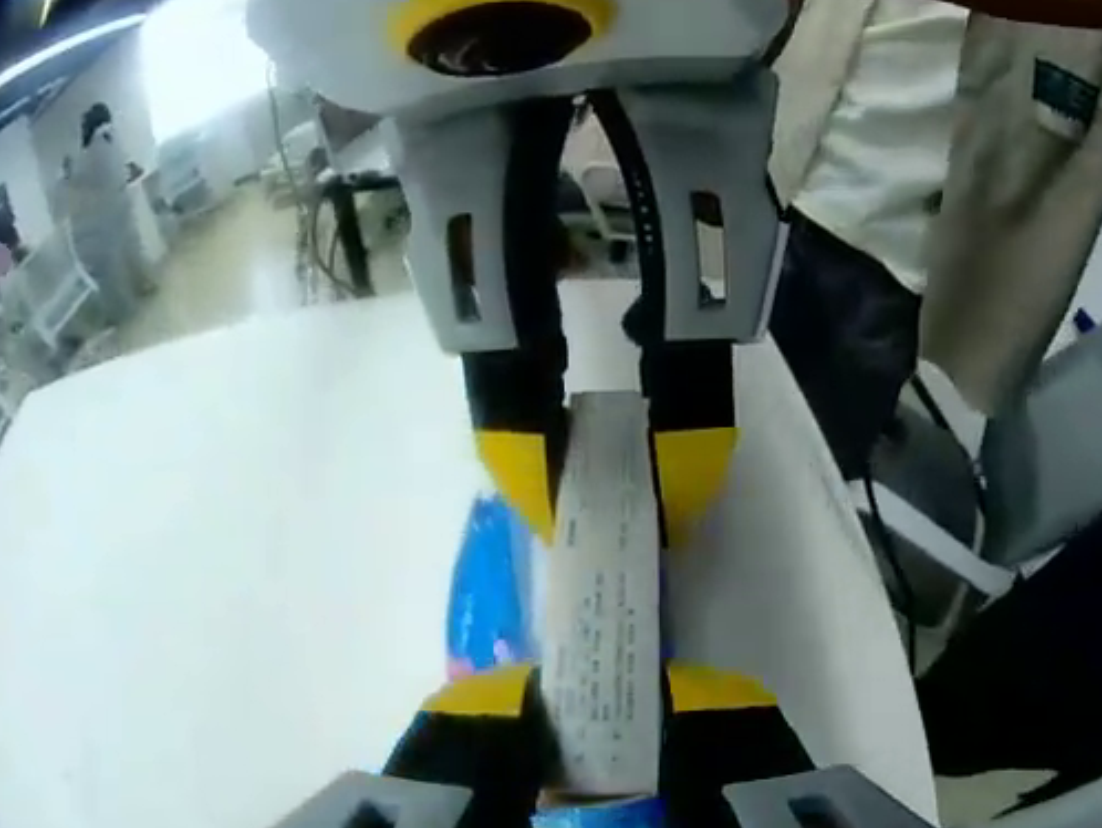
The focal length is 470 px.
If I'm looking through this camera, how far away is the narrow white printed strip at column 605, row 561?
0.119 m
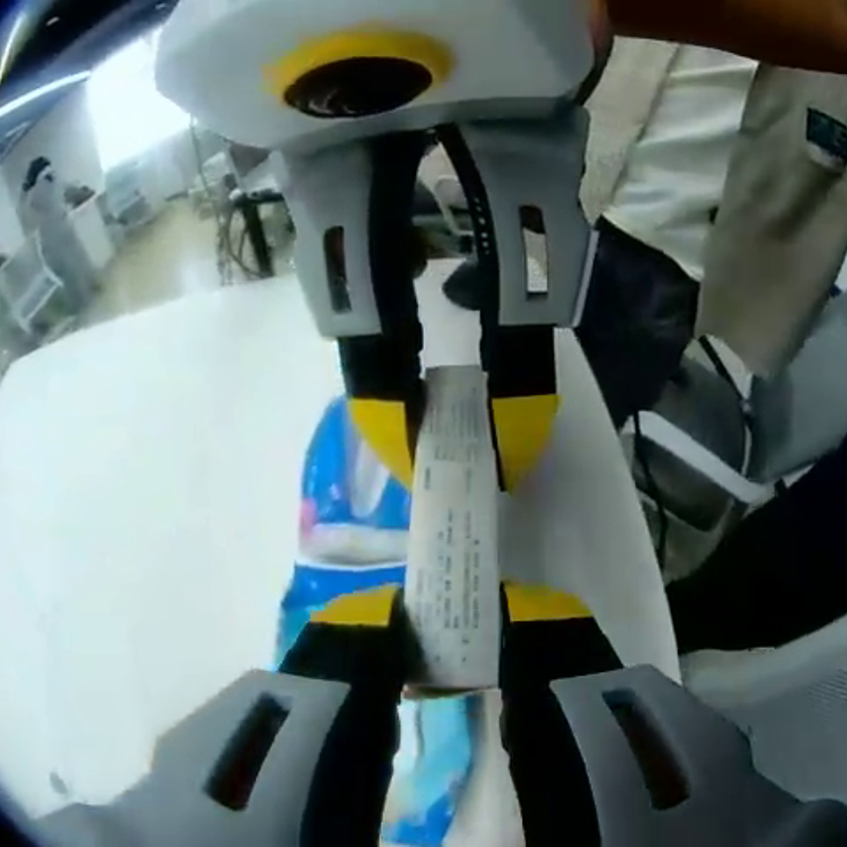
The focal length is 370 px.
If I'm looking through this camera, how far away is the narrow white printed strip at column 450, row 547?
0.110 m
